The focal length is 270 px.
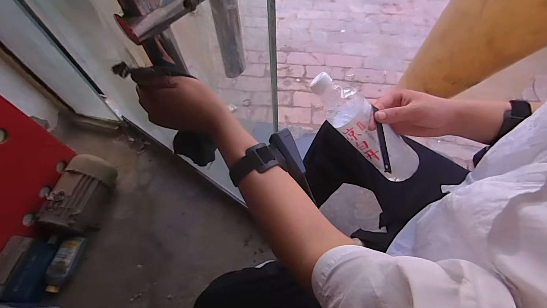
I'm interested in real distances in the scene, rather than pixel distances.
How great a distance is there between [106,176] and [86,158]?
4.05 inches

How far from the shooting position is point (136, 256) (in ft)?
3.370

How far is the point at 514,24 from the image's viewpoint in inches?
20.62

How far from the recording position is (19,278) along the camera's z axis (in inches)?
34.57

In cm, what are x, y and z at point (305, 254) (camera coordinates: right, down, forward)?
(3.5, 10.7, 28.8)

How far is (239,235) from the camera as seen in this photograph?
3.485 feet

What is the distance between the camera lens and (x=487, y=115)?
37.2 centimetres

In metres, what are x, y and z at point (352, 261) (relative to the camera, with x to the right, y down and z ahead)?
(0.068, 0.093, 0.234)

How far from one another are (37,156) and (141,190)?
382 millimetres

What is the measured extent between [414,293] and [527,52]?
652 mm

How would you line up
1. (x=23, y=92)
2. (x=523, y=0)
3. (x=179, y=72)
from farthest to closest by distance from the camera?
(x=23, y=92) → (x=523, y=0) → (x=179, y=72)

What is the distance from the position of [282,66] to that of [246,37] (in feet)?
1.357

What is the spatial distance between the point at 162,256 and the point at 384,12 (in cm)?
218.5

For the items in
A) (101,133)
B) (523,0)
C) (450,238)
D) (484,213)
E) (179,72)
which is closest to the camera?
(484,213)

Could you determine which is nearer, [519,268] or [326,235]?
[519,268]

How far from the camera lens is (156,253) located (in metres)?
1.039

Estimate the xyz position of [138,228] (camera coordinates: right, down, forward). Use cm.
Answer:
(-53.9, 30.0, 108.3)

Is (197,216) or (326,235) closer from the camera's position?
(326,235)

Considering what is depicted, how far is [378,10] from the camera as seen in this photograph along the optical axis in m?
2.076

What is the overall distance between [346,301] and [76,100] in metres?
1.430

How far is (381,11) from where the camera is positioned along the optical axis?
80.96 inches

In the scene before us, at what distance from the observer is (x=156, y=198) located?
1141mm

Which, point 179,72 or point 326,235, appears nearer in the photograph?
point 326,235
